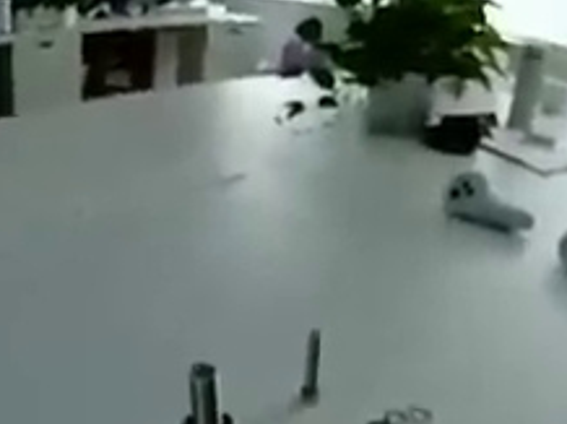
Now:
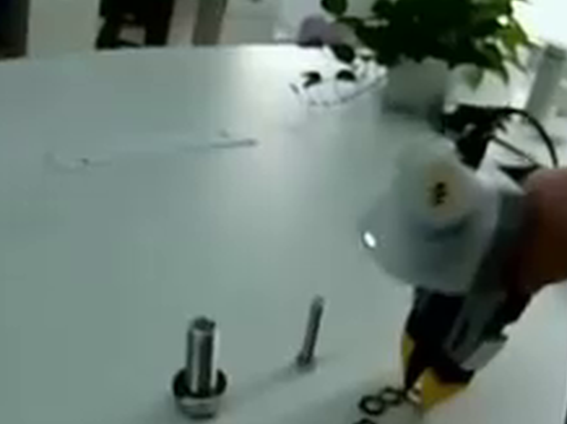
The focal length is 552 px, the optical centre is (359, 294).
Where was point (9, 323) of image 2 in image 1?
[19, 384]
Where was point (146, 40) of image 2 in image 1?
[132, 83]
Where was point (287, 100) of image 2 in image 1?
[272, 132]
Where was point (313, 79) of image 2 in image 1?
[296, 108]
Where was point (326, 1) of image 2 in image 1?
[301, 29]
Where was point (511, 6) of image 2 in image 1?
[483, 12]
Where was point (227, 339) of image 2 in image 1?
[231, 379]
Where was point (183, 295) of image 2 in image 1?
[185, 340]
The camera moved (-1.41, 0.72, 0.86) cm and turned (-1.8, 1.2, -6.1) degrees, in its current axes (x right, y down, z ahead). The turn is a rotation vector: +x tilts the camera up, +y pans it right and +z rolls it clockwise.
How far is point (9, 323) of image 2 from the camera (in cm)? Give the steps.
Same point in image 1: (19, 384)
Lens distortion: too large to triangulate
Depth by eye ≈ 36.5 cm
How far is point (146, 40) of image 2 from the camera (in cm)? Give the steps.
Same point in image 1: (132, 83)
Lens distortion: too large to triangulate
Depth by eye ≈ 362.1 cm
